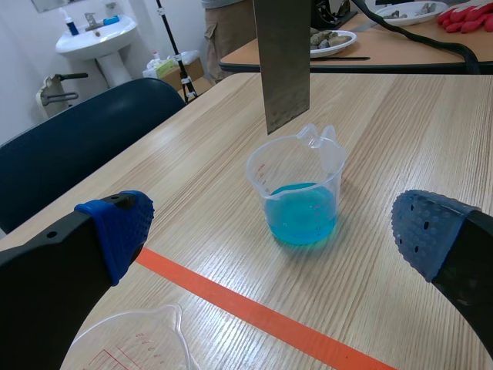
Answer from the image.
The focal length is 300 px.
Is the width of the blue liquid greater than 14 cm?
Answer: no
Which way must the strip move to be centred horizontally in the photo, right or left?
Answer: left
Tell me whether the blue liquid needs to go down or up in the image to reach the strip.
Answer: down
